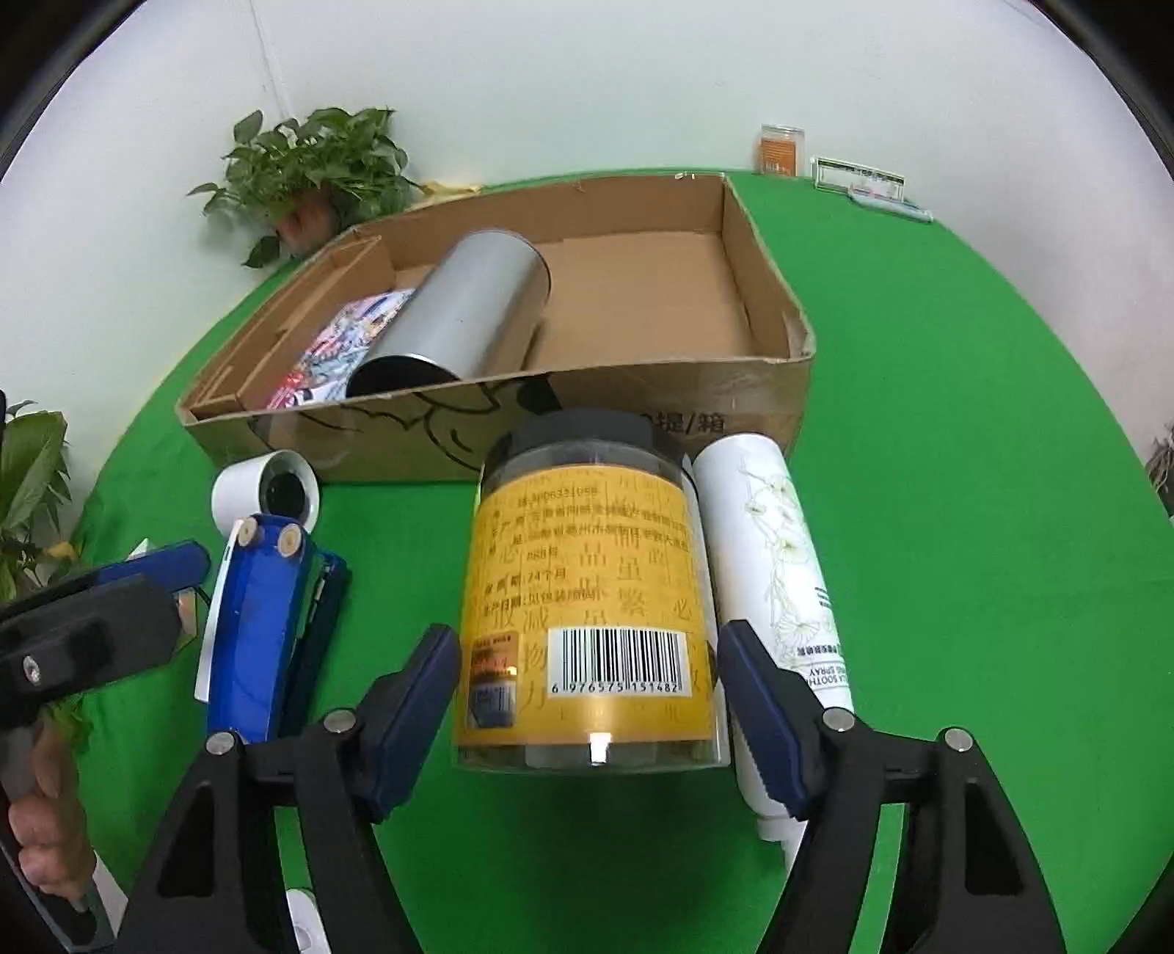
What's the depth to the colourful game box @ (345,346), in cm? 32.0 centimetres.
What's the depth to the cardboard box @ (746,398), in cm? 18.7 centimetres.
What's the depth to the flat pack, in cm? 52.5 centimetres.
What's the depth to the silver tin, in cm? 23.5 centimetres.
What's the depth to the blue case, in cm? 16.3 centimetres.
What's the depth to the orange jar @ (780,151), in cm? 55.3 centimetres.
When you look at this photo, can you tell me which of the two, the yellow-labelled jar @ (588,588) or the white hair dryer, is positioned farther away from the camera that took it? The white hair dryer.
